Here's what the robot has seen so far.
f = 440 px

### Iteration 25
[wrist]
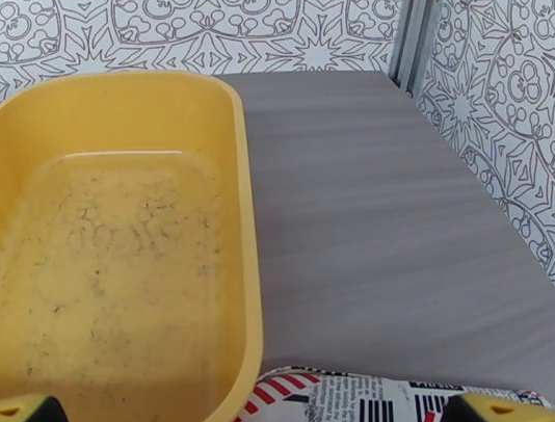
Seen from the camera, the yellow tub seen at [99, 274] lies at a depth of 22.1 centimeters.
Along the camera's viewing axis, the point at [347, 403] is 15.8 centimeters out.
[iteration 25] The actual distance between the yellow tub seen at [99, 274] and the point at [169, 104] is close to 12.4 centimeters.

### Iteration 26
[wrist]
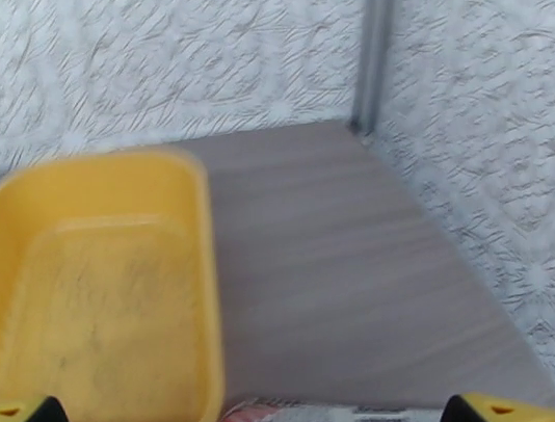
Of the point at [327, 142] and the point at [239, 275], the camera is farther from the point at [327, 142].
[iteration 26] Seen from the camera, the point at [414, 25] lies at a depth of 42.9 centimeters.

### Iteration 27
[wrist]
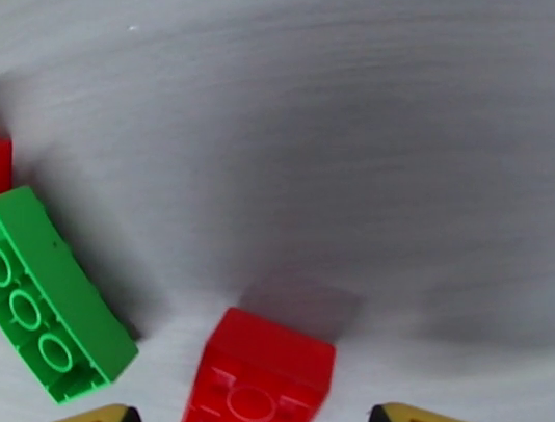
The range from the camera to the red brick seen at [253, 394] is 9.4 centimeters.
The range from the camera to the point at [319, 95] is 9.9 centimeters.
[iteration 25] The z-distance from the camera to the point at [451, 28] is 41.1 centimeters.
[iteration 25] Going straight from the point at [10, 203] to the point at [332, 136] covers 24.7 centimeters.
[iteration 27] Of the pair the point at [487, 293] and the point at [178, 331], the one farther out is the point at [178, 331].
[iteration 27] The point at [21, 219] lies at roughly 10.4 centimeters from the camera.
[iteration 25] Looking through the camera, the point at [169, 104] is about 28.2 centimeters away.
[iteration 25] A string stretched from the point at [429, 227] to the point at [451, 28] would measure 25.6 centimeters.
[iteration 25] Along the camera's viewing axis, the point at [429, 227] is 28.3 centimeters out.
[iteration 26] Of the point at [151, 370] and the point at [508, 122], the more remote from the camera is the point at [508, 122].
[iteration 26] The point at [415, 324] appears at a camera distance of 28.4 centimeters.
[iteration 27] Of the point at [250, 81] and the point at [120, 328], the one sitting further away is the point at [120, 328].
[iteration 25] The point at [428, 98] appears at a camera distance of 47.8 centimeters.
